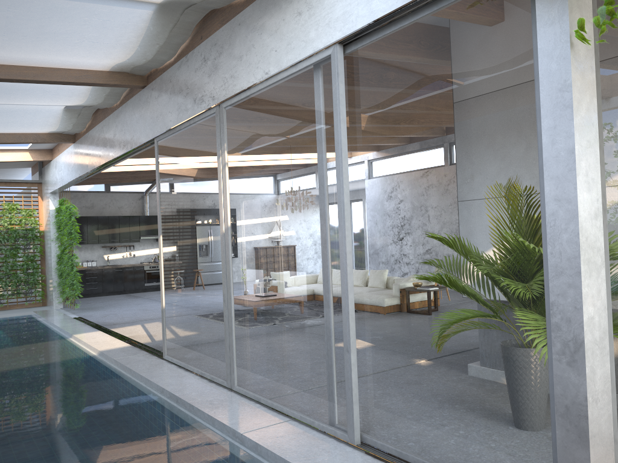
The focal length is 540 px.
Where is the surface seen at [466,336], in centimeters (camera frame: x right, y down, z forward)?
(86, 57, 292)

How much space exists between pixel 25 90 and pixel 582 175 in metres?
6.89

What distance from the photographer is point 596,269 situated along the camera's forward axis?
2.37m

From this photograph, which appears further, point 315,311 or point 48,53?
point 48,53

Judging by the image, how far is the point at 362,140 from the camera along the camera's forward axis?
3583 mm

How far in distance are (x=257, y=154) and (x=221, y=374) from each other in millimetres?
2229

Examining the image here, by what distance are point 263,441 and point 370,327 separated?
3.72 ft

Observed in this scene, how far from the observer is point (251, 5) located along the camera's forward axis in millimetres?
4550

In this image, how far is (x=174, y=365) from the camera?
6223 millimetres

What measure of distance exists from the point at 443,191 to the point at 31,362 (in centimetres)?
628

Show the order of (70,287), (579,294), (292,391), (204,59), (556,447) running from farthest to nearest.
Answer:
(70,287) > (204,59) > (292,391) > (556,447) > (579,294)

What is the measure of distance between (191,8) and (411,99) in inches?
114

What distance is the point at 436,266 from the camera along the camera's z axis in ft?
10.1

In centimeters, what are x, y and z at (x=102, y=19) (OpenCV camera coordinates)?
(-195, -200, 505)

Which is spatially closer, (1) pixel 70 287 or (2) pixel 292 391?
(2) pixel 292 391

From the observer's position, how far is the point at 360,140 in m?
3.60

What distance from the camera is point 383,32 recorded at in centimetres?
338

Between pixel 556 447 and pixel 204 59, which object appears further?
pixel 204 59

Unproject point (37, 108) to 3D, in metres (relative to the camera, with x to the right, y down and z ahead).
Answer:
(-4.27, -1.93, 8.42)

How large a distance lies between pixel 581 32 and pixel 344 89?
5.26ft

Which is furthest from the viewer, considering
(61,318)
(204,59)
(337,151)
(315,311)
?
(61,318)

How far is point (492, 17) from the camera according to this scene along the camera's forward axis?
8.97 feet

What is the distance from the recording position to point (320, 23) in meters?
3.76
